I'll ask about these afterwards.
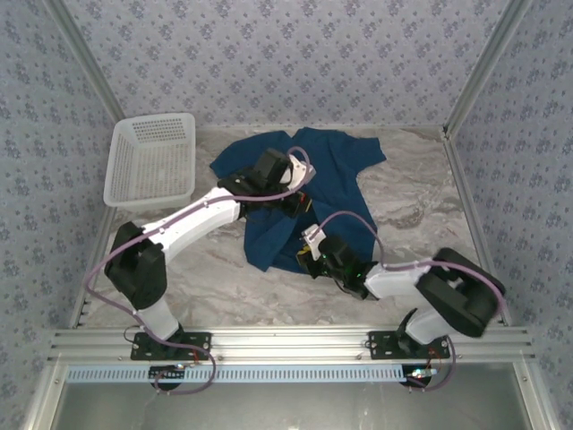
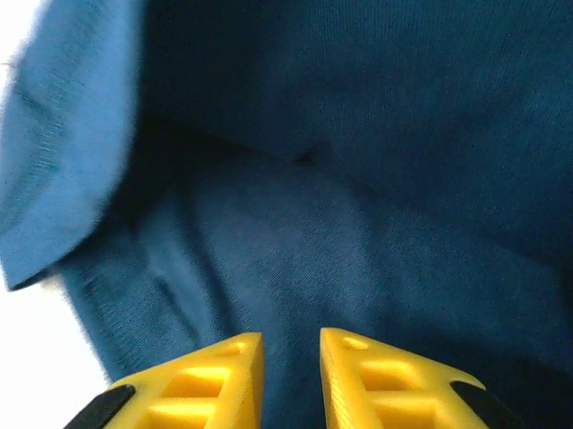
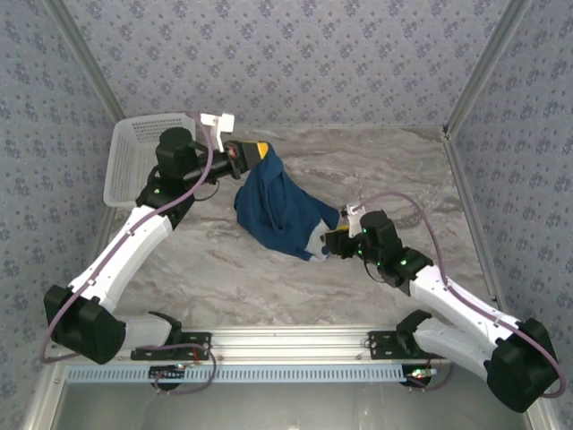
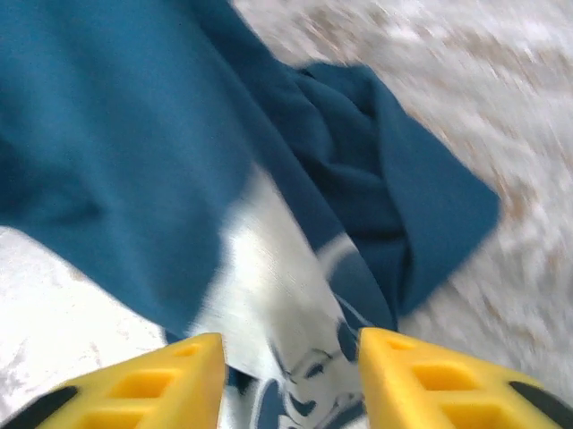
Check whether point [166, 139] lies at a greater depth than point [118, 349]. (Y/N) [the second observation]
Y.
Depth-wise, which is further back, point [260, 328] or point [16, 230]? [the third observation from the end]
Probably point [16, 230].
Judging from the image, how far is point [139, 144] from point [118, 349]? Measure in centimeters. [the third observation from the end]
9.4 centimeters
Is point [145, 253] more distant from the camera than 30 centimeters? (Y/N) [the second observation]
N.
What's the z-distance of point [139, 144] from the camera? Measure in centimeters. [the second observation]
That's 16.8 centimeters.
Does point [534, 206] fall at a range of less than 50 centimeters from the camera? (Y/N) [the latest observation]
Y.
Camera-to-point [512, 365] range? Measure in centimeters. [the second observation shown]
The camera is 11.4 centimeters from point [512, 365].
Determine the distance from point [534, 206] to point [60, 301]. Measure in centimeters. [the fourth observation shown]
About 37.4 centimeters.
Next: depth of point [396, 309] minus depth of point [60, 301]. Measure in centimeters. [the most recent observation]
Looks like -9.8 centimeters.
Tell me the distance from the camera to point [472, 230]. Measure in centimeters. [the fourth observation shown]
Roughly 20.8 centimeters.
